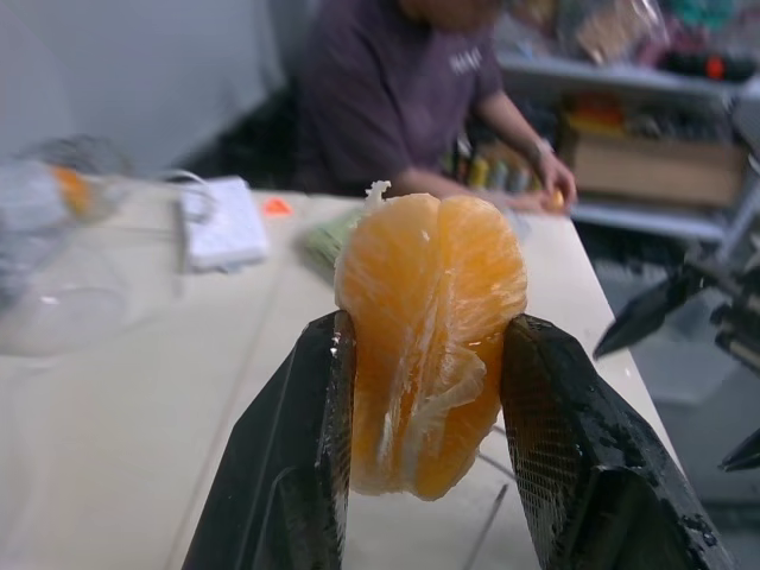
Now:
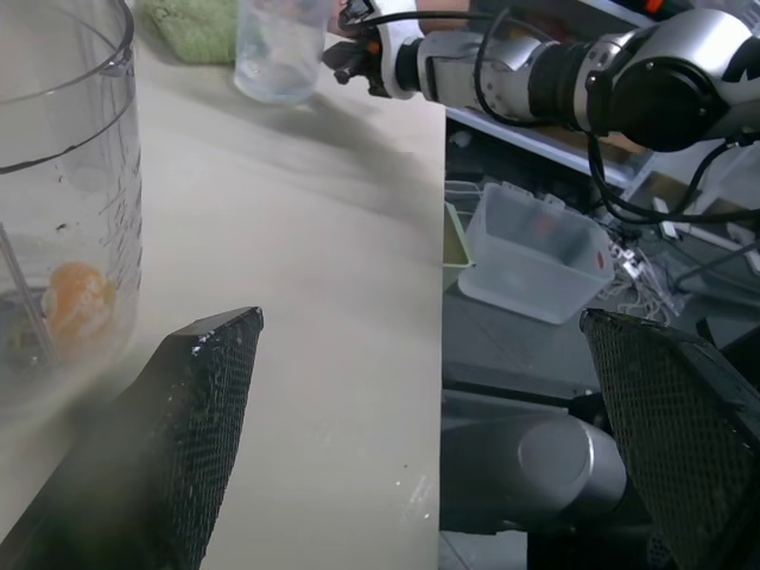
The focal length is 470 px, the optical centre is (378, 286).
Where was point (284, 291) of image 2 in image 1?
hidden
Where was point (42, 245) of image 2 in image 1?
out of view
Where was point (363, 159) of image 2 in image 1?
hidden
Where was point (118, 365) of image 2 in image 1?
out of view
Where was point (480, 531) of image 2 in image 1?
out of view
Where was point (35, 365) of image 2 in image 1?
out of view
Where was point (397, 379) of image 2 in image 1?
out of view
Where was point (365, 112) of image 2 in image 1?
hidden
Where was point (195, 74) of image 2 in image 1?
hidden
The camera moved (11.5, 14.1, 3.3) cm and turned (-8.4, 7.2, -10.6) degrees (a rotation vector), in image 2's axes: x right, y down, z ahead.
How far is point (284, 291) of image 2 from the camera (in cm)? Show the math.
In image 1: hidden, so can't triangulate
Estimated depth ≈ 32.1 cm
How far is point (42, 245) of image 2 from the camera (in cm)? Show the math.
In image 1: out of view, so can't triangulate
Estimated depth ≈ 15.0 cm
